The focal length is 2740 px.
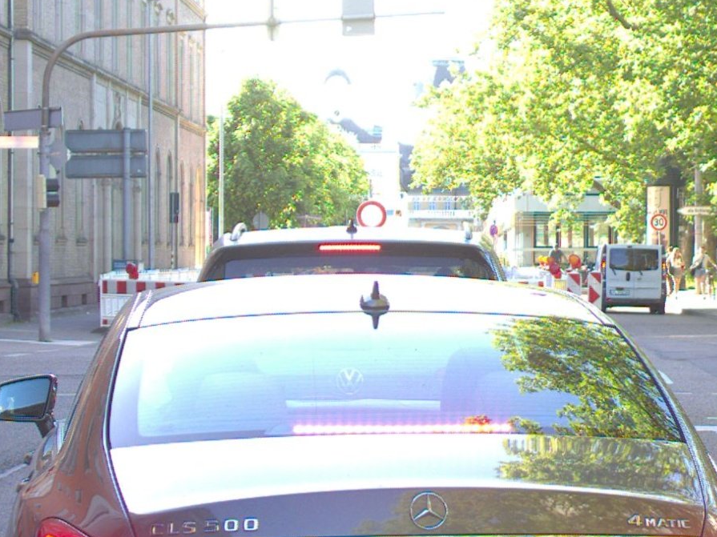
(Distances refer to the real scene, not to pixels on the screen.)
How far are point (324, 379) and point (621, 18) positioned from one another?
67.9m

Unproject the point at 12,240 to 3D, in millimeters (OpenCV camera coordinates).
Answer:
(-6813, -548, 54439)

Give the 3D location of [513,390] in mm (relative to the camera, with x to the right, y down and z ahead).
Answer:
(367, 289, 6505)

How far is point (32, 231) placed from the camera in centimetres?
5650

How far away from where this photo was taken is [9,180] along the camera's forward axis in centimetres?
5398

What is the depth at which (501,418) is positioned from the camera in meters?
6.76

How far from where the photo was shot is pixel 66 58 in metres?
59.2

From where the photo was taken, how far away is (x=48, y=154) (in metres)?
57.1

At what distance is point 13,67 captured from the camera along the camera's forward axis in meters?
54.5

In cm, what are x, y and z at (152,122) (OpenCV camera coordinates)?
(-550, -388, 7370)

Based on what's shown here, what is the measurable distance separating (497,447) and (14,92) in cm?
4887

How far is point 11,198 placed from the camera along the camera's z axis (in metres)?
54.3

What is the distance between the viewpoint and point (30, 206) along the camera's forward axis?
185 feet

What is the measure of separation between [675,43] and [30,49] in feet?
65.4

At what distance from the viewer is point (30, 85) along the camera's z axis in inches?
2225

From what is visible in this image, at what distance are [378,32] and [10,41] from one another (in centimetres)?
948
